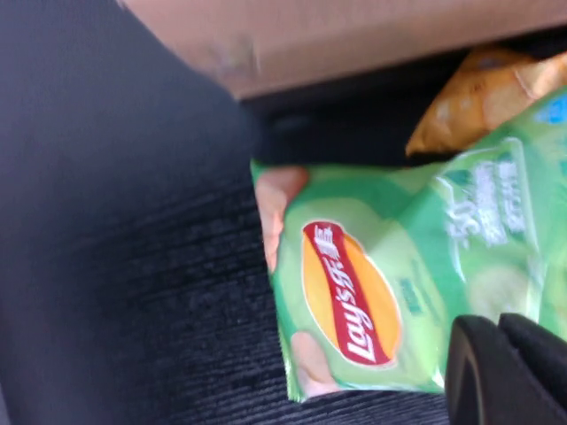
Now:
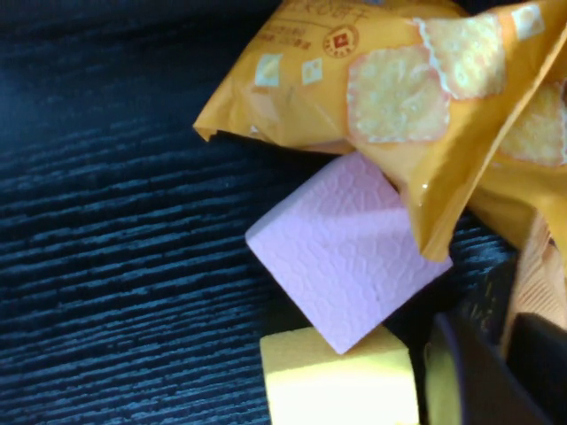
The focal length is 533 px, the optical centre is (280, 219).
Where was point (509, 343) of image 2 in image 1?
on the gripper
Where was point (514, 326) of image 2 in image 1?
on the gripper
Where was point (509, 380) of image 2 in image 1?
on the gripper
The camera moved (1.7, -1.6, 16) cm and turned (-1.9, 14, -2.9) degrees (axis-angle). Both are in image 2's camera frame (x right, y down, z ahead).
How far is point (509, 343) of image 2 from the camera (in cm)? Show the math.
Same point in image 1: it moves with the camera, so can't triangulate
Depth by eye: about 11.4 cm
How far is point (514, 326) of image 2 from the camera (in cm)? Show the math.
Same point in image 1: it moves with the camera, so can't triangulate
Depth by eye: about 11.6 cm
